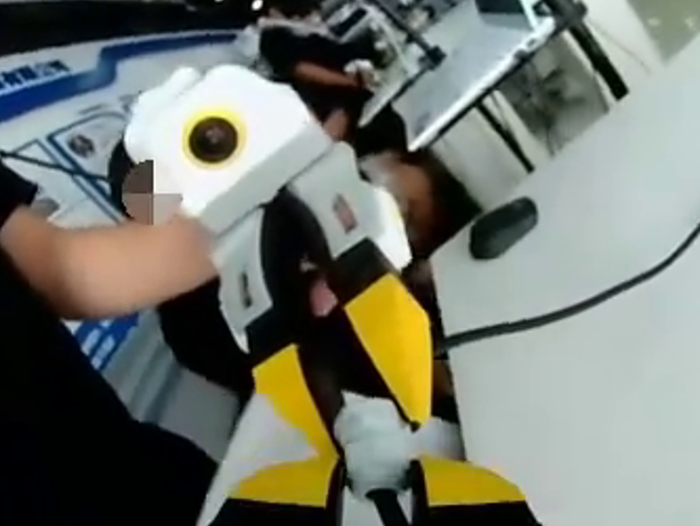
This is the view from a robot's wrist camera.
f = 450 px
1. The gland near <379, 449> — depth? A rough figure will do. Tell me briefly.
Maybe 11cm.
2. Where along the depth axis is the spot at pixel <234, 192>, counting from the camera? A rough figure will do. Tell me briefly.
19cm or so.
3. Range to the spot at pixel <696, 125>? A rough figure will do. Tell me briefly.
Estimated at 36cm.
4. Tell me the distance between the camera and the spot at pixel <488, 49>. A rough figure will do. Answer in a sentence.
The spot at pixel <488, 49> sits about 60cm away.
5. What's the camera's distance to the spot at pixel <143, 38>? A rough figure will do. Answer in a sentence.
That's 276cm.
